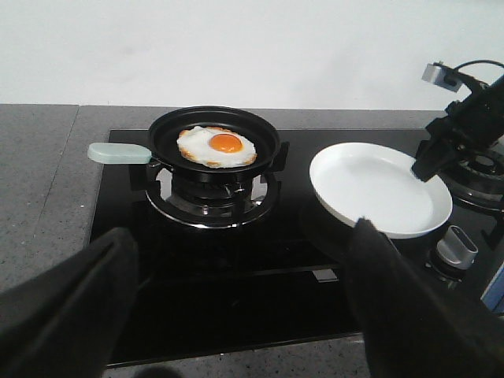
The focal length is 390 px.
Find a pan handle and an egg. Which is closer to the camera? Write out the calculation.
Pan handle: at (100, 153), depth ≈ 36.6 cm
Egg: at (216, 147), depth ≈ 48.1 cm
Depths: 36.6 < 48.1
Closer to the camera: pan handle
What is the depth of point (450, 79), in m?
0.507
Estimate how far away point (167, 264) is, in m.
0.411
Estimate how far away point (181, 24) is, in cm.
65.5
